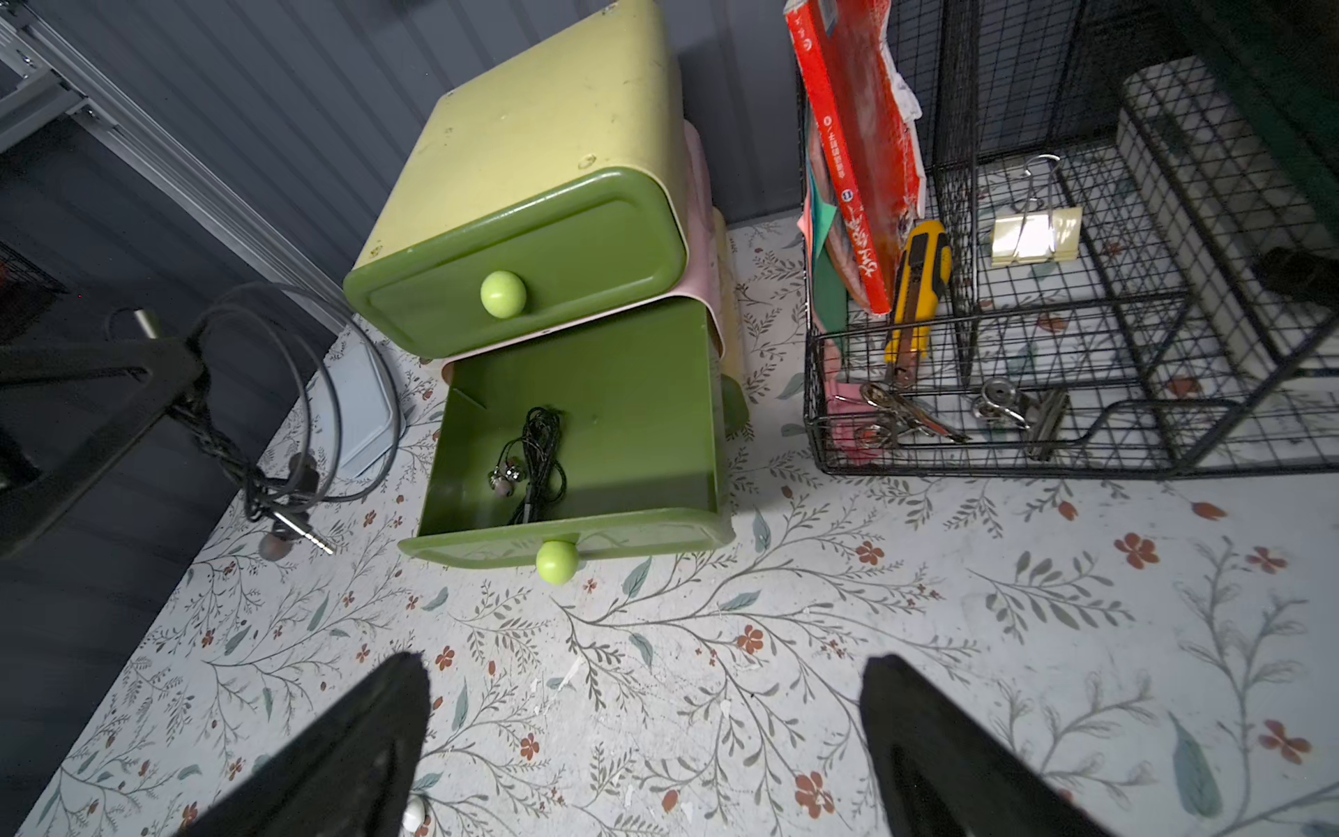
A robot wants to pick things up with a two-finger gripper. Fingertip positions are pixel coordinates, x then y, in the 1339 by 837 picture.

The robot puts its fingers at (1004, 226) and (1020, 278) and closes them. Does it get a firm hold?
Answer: Yes

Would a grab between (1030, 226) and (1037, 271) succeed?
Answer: Yes

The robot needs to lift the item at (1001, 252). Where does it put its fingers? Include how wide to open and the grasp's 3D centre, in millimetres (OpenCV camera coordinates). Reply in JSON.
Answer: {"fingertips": [[964, 246], [1110, 248]], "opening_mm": 89, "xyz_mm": [294, -116, 360]}

